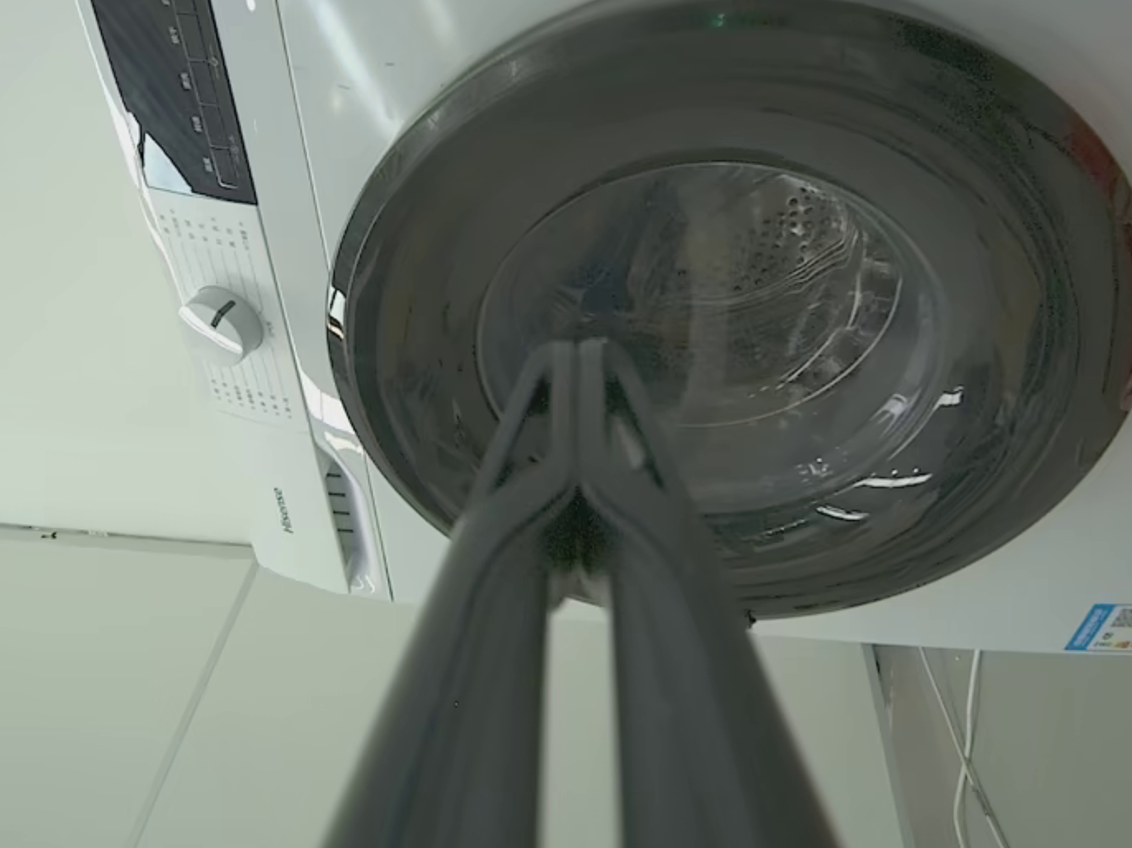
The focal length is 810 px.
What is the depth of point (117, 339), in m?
1.318
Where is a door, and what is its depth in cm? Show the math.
Position in the image: (1004, 230)
Endpoints: (366, 181), (1131, 396)
Apparent size = √((1131 - 366)² + (396 - 181)²) = 795 px
Real size ≈ 45.2 cm
Depth = focal length × real size / apparent size = 810 × 45.2 / 795 = 46.1 cm
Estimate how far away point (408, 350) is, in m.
0.509
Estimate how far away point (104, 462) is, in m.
1.500
